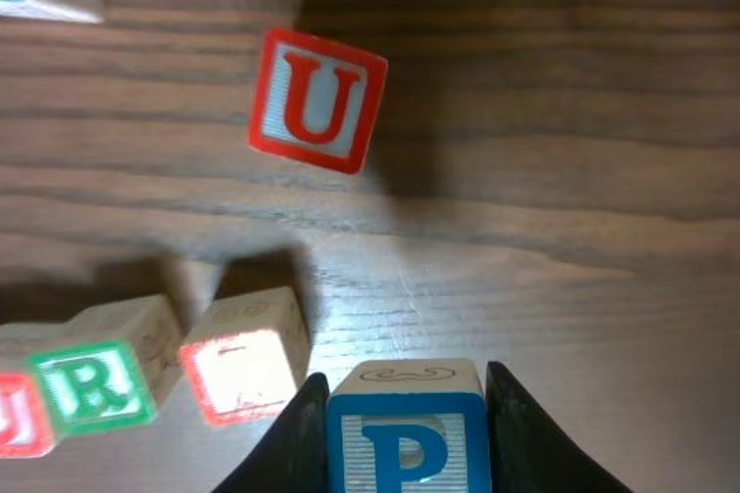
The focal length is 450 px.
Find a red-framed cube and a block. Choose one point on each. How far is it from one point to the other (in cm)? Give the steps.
Red-framed cube: at (6, 422), depth ≈ 13.3 cm
Block: at (322, 76), depth ≈ 10.8 cm
Gap across the image ≈ 13.7 cm
Depth gap = 13.3 - 10.8 = 2.5 cm
Straight-line distance = √(gap across the image² + depth gap²) = √(13.7² + 2.5²) = 13.9 cm
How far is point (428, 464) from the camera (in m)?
0.08
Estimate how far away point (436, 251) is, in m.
0.16
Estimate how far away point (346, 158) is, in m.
0.11
